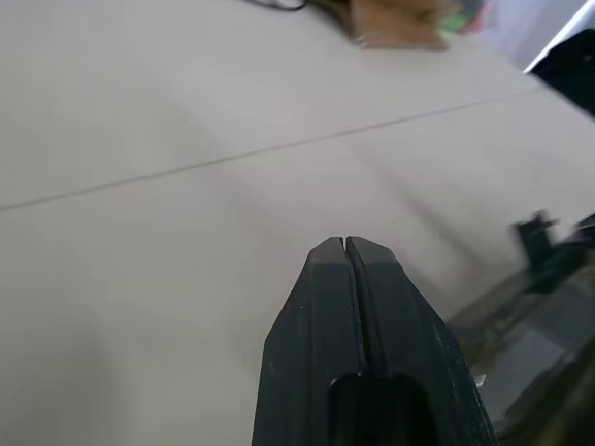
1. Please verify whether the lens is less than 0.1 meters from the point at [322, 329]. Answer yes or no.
Yes
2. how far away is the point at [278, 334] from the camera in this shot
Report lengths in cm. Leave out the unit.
6.7
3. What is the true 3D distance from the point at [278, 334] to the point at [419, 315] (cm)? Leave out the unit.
2.3
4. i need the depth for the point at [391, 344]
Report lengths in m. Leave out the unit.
0.061
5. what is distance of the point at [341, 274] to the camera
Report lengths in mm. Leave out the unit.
74
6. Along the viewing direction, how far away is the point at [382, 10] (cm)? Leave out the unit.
48.3
